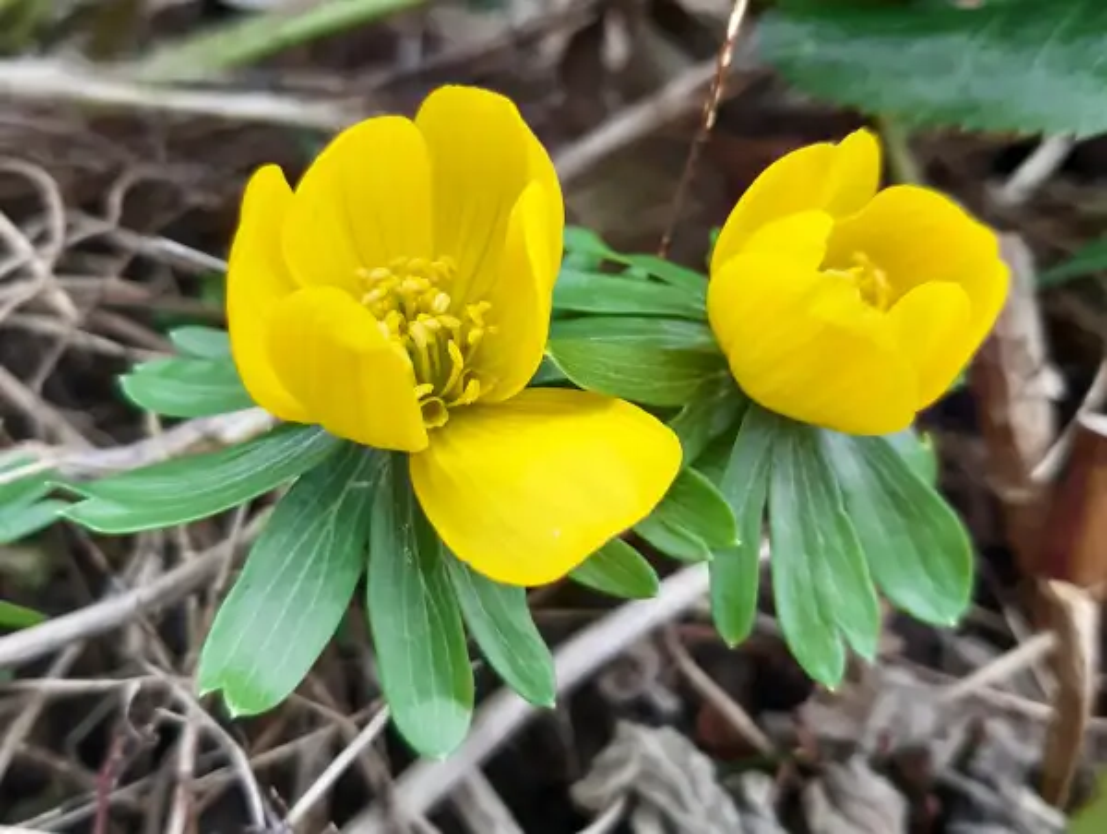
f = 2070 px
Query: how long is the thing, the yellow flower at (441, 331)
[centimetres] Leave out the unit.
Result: 3.0
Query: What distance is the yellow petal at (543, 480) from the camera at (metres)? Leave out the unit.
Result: 0.126
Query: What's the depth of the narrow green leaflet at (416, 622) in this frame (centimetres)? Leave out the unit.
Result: 13.0
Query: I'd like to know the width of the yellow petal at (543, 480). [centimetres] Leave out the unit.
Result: 1.1
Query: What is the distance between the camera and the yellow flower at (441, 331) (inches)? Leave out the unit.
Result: 5.4
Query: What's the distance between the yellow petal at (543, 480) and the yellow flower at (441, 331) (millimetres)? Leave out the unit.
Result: 16
